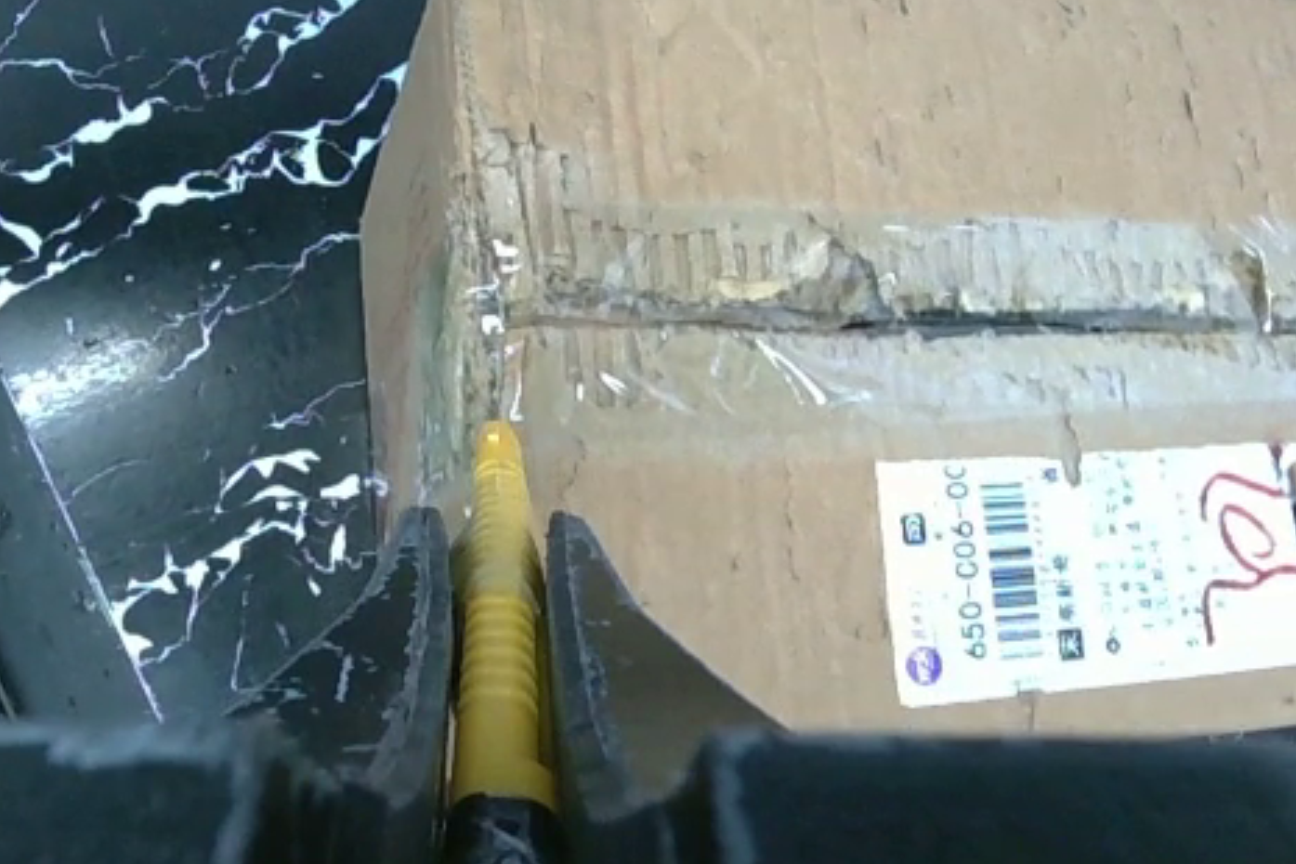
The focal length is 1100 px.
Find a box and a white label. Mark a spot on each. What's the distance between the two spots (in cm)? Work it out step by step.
Box: at (792, 229), depth: about 23.6 cm
White label: at (1183, 564), depth: about 24.3 cm
Difference across the image: about 11.6 cm
Depth difference = 24.3 - 23.6 = 0.7 cm
Total distance = sqrt(difference across the image^2 + depth difference^2) = sqrt(11.6^2 + 0.7^2) = 11.6 cm
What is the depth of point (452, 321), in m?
0.22
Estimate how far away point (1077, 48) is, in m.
0.27
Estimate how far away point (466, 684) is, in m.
0.11
